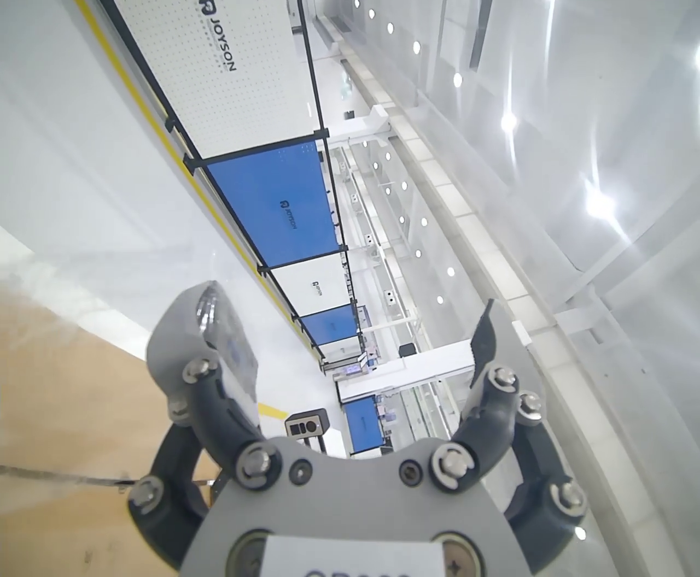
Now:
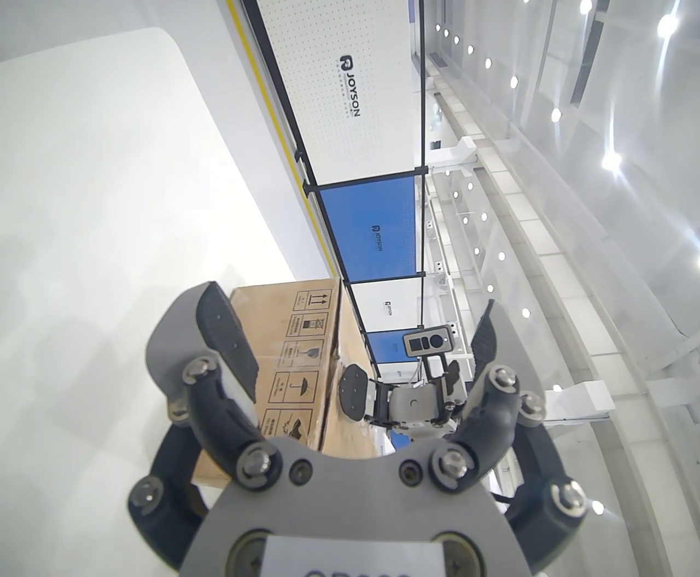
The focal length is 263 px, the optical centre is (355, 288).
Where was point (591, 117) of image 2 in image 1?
[489, 80]
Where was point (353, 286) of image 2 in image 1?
[274, 271]
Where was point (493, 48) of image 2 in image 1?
[393, 12]
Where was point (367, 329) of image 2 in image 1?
[300, 313]
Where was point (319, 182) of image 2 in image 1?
[204, 155]
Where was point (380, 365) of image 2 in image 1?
[322, 346]
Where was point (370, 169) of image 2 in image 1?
[264, 136]
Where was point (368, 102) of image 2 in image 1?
[243, 53]
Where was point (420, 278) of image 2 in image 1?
[344, 252]
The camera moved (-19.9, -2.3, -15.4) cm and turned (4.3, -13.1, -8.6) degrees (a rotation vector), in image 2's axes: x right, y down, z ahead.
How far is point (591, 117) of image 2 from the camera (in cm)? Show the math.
In image 1: (489, 80)
Lens distortion: too large to triangulate
Depth: about 399.1 cm
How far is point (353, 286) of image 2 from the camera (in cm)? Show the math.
In image 1: (274, 271)
Lens distortion: small
Corrected for the turn = (274, 271) rotated by (-4.3, 13.1, 8.6) degrees = (338, 284)
Parallax in x = 338 - 353 = -15 px
Pixels from centre = 338 - 355 = -17 px
Depth = (focal length * move right - pixels from centre * move ahead) / parallax = (263 * (-19.9) - (-17) * (-15.4)) / (-15) = (-5233.7 - 261.8) / (-15) = -5495.5 / (-15) = 366.4 cm
